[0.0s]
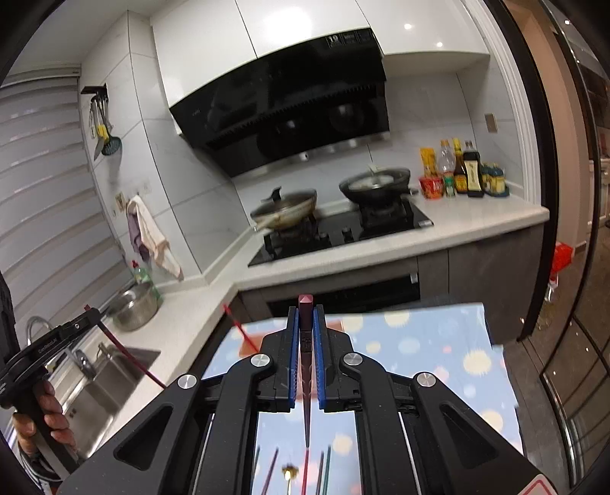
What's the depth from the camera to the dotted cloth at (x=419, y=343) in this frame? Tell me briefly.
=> Maybe 440 millimetres.
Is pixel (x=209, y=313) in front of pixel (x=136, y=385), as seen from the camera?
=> no
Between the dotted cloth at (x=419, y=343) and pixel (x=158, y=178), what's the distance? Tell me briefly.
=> Estimated: 995 millimetres.
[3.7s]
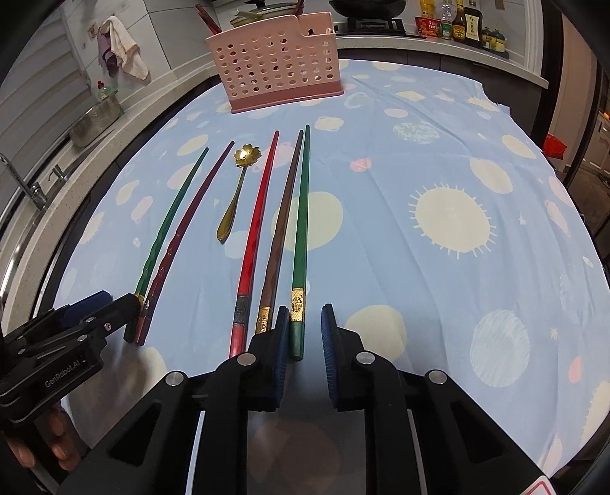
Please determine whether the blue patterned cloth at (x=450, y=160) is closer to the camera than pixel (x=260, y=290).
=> no
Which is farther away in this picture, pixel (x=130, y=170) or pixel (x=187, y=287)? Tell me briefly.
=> pixel (x=130, y=170)
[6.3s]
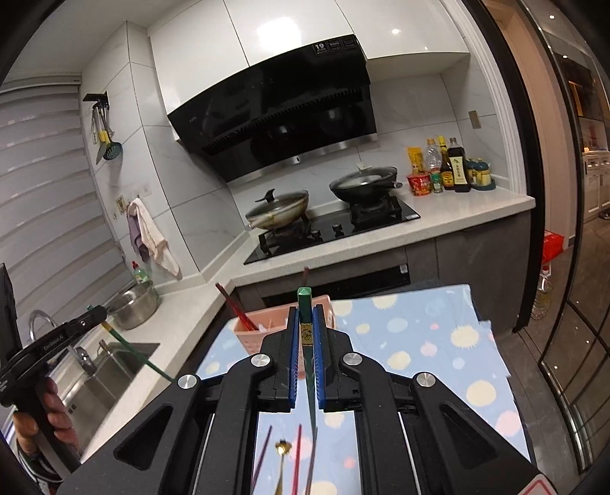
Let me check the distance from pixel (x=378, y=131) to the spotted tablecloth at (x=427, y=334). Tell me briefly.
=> I'd say 1111 millimetres.
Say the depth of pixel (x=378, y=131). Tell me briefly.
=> Looks like 1126 millimetres.
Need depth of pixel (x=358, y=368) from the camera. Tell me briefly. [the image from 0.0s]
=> Somewhere near 71 millimetres.
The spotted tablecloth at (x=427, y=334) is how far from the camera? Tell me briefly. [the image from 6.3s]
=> Close to 422 millimetres.
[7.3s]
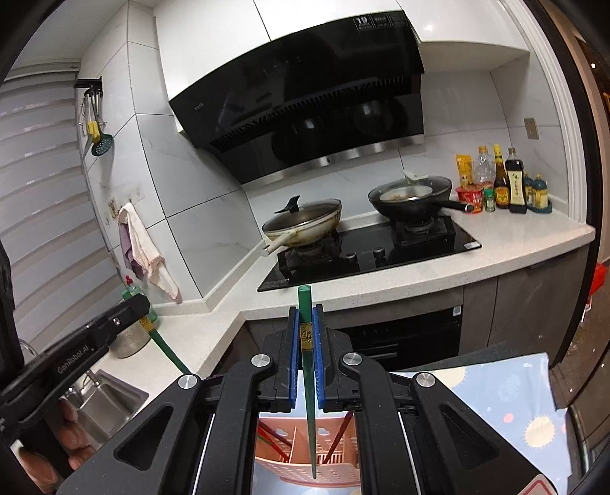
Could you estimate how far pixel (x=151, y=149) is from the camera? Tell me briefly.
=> It's about 604 millimetres away.
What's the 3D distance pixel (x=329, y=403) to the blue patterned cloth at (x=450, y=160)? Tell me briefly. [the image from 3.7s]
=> approx 217 millimetres
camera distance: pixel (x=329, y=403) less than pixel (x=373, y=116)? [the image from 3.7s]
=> yes
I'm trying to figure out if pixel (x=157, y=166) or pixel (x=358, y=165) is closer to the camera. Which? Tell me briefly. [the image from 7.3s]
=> Pixel (x=157, y=166) is closer.
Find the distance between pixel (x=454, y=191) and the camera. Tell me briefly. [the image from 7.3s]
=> Somewhere near 945 millimetres.
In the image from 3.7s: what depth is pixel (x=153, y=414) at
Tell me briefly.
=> Somewhere near 50 millimetres.
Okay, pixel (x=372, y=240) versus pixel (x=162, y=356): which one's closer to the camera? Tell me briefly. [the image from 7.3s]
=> Closer: pixel (x=162, y=356)
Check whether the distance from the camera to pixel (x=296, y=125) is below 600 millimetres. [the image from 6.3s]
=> no
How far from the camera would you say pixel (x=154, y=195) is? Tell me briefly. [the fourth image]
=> 631 millimetres from the camera.
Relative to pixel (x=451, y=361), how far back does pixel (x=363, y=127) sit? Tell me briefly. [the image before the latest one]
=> 699 millimetres behind.
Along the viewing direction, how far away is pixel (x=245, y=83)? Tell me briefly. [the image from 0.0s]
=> Roughly 716 millimetres.
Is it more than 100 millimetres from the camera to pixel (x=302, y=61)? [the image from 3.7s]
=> yes
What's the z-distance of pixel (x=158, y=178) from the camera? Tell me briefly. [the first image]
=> Roughly 744 millimetres from the viewpoint.
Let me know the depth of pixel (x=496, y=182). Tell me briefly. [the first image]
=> Roughly 777 millimetres from the viewpoint.
